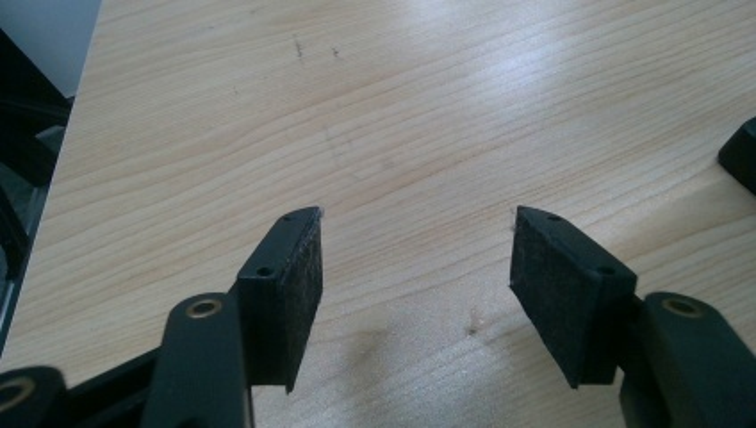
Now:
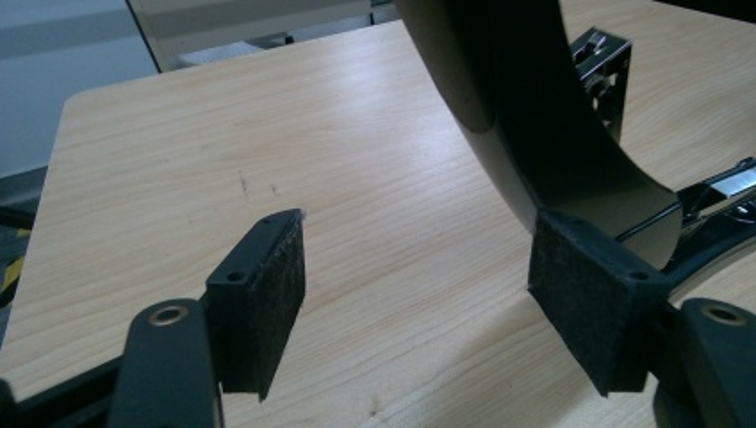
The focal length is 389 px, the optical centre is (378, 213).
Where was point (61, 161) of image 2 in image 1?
[103, 35]
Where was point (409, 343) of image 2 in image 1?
hidden
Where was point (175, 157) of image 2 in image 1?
[221, 24]
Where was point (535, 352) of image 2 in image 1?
[729, 264]
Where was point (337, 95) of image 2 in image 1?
out of view
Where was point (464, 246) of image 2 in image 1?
[601, 117]
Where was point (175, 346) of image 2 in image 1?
on the gripper
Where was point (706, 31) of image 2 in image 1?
out of view
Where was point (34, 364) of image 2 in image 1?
[70, 243]
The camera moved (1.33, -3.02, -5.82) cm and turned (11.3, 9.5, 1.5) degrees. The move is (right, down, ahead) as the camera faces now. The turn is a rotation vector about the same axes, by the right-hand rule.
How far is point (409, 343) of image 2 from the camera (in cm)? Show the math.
Match in image 1: hidden, so can't triangulate
Depth by eye ≈ 20.1 cm
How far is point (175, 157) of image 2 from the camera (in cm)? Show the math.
Match in image 1: (221, 24)
Lens distortion: small
Corrected for the turn = (221, 24) rotated by (-11.3, -9.5, -1.5) degrees = (151, 105)
Parallax in y = 105 - 157 = -52 px
Pixels from centre = 105 - 213 = -108 px
Depth = (focal length * move down - pixels from centre * move ahead) / parallax = (389 * (-3.02) - (-108) * (-5.82)) / (-52) = (-1174.78 - 628.56) / (-52) = -1803.34 / (-52) = 34.7 cm
